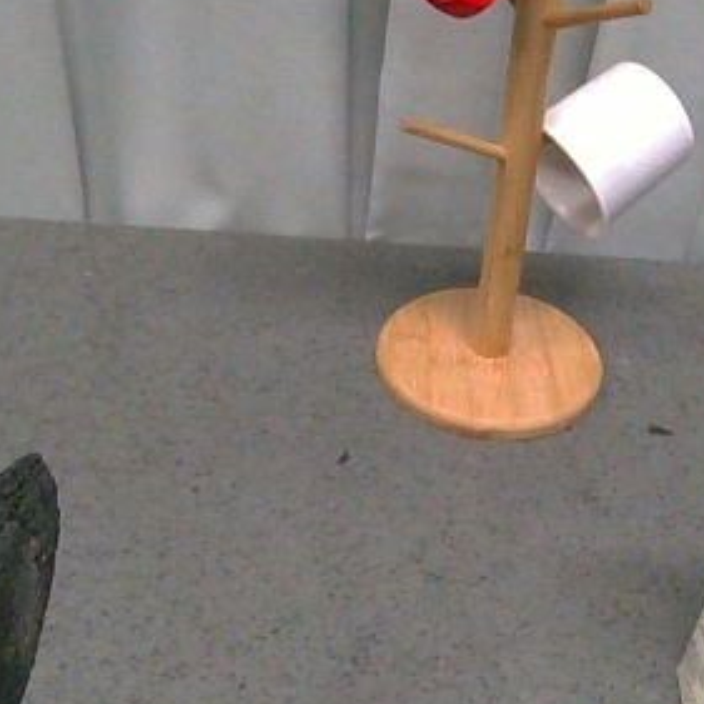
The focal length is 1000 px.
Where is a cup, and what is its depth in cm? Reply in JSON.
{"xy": [617, 134], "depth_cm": 50.0}
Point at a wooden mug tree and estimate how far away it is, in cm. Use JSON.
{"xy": [484, 359], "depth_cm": 57.6}
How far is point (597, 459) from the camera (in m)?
0.528
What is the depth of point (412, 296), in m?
0.646
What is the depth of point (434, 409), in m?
0.538
